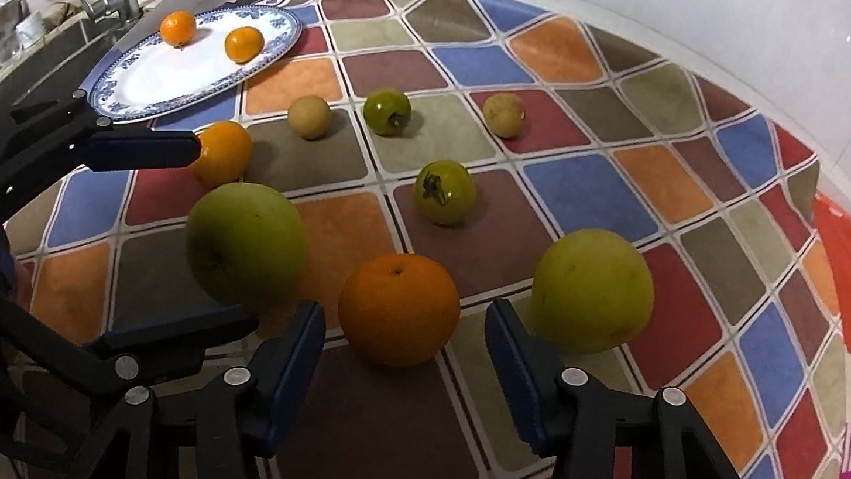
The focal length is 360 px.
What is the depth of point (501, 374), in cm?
9.7
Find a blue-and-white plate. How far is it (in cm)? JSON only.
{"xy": [154, 79], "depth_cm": 25.6}
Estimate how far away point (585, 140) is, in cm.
22.0
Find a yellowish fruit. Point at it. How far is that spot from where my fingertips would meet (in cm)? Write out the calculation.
Where the fingertips would meet: at (407, 309), depth ≈ 12.9 cm
Yellowish fruit: at (310, 113), depth ≈ 19.4 cm
Forward = object depth - fingertip depth = 19.4 - 12.9 = 6.5 cm
Right of the fingertips ≈ -5.4 cm
Down from the fingertips ≈ -9.1 cm
Straight-line distance = √(forward² + right² + down²) = √(6.5² + (-5.4)² + (-9.1)²) = 12.4 cm
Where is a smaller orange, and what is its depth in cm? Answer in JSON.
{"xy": [245, 42], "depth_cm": 24.9}
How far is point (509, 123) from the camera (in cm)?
20.1
